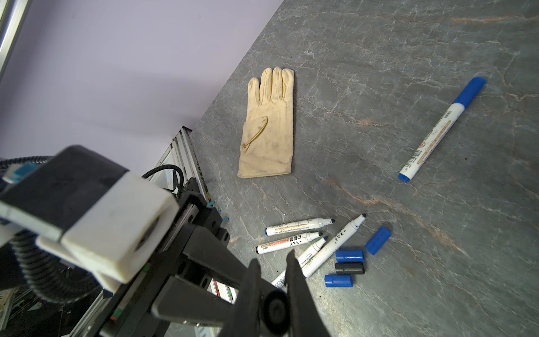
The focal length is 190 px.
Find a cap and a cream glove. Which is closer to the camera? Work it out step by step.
Cap: pixel (335, 281), depth ≈ 24.7 cm
Cream glove: pixel (266, 149), depth ≈ 39.0 cm
Depths: 24.7 < 39.0
Closer: cap
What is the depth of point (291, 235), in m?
0.313
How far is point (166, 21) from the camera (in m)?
0.457
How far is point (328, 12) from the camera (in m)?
0.400
